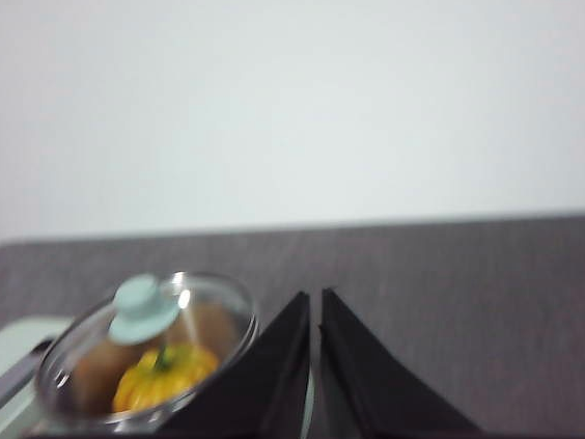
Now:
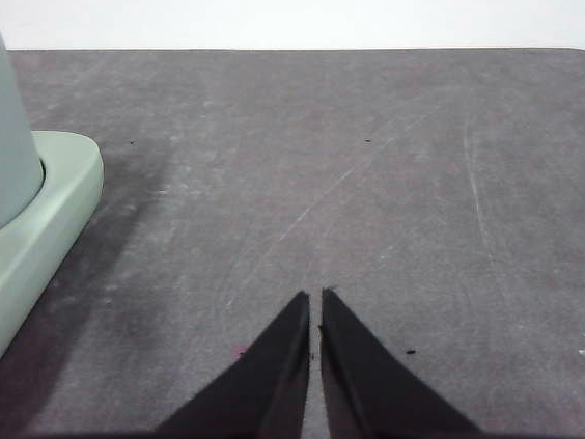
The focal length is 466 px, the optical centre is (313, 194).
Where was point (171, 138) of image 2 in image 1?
hidden
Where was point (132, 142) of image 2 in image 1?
hidden
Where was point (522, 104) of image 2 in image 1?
out of view
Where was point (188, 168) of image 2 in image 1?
hidden
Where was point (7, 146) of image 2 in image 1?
hidden
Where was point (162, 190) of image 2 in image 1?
hidden
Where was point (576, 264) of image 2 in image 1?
out of view
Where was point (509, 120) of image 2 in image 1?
out of view
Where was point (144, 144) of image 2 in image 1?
hidden
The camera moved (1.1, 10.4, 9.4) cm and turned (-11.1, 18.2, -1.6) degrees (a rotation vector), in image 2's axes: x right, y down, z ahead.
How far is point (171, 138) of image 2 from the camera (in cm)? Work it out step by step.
Same point in image 1: hidden, so can't triangulate
Depth by eye: about 45.0 cm
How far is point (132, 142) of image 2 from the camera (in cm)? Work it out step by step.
Same point in image 1: hidden, so can't triangulate
Depth by eye: about 44.3 cm
